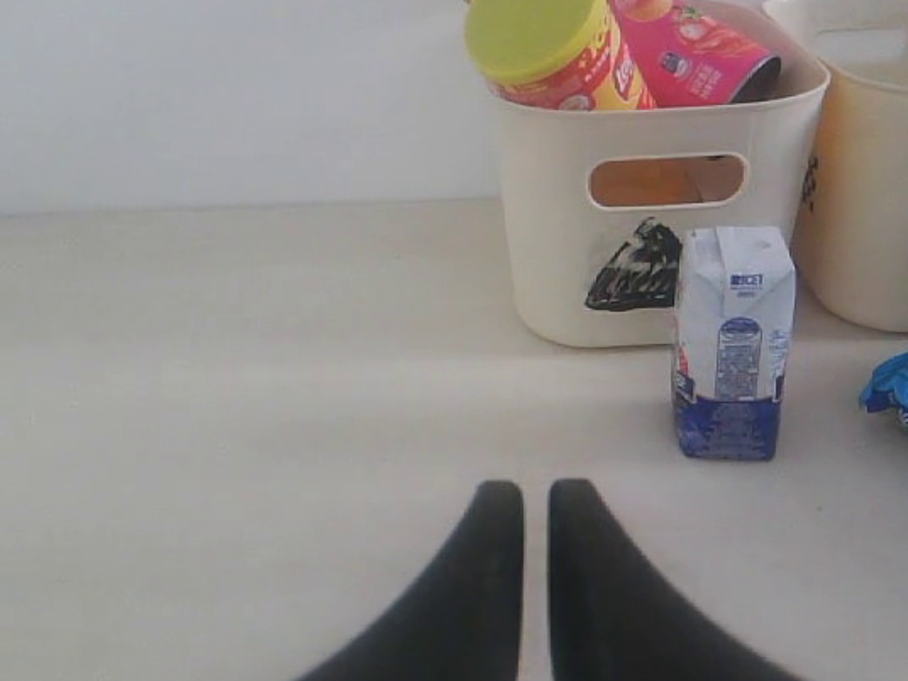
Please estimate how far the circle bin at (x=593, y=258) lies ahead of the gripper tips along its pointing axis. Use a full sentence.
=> The fingertips would come level with the circle bin at (x=593, y=258) after a forward move of 33.3 cm.
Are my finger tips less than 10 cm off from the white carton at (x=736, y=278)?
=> No.
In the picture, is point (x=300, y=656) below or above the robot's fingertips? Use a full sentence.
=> Point (x=300, y=656) appears below the robot's fingertips in the picture.
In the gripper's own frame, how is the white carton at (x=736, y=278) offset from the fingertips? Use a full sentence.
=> In the end effector's own frame, reaching the white carton at (x=736, y=278) takes a move of 8.0 cm right, 2.3 cm down and 23.3 cm forward.
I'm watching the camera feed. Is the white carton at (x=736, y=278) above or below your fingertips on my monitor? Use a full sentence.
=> In the 2D image, the white carton at (x=736, y=278) is above the fingertips.
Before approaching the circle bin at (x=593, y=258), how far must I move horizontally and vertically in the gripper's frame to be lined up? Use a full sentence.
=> Aligning the claw with the circle bin at (x=593, y=258) in the gripper frame takes 2.7 cm right and 4.0 cm down.
